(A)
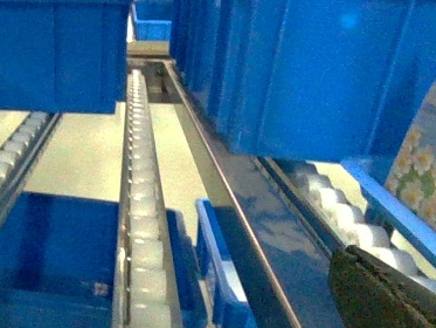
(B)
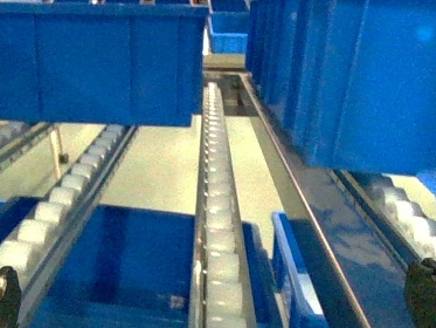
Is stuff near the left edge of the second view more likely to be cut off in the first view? Yes.
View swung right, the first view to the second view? No.
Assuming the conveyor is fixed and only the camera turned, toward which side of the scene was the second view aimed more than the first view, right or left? Left.
